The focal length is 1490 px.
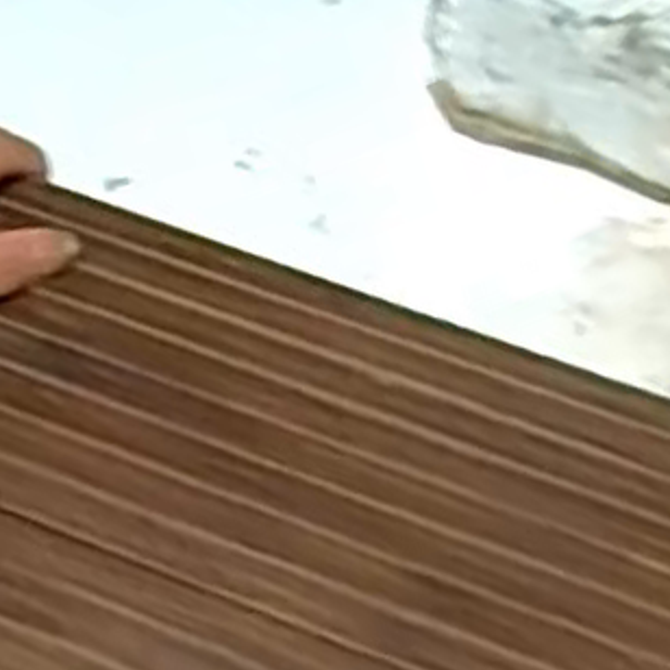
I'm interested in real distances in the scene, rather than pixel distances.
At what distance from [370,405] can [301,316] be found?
0.133 ft

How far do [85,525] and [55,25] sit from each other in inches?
11.83

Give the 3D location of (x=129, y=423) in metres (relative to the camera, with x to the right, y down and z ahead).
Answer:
(-0.061, 0.026, 0.444)

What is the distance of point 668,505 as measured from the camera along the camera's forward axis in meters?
0.448

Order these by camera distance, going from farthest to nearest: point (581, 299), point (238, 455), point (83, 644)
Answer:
point (581, 299) > point (238, 455) > point (83, 644)

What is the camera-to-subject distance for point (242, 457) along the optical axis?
441 millimetres

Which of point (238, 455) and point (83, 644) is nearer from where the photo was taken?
point (83, 644)

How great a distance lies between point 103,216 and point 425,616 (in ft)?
0.578

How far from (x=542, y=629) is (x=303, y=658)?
0.067m

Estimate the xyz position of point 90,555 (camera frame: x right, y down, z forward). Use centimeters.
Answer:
(-6.9, 6.2, 41.7)

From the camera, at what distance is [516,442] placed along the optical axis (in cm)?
45.7

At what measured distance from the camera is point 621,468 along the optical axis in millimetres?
456

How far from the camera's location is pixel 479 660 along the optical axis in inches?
16.12

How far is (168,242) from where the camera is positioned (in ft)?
1.612

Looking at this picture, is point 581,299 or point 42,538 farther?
point 581,299

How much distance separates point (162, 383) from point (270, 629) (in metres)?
0.087

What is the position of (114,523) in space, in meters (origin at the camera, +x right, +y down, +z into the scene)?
(-0.063, 0.054, 0.425)

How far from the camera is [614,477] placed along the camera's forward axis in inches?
17.85

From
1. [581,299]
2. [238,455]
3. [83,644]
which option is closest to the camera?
[83,644]

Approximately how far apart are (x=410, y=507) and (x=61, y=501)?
101 millimetres

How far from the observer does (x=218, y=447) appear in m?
0.442

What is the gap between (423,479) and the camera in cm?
44.4
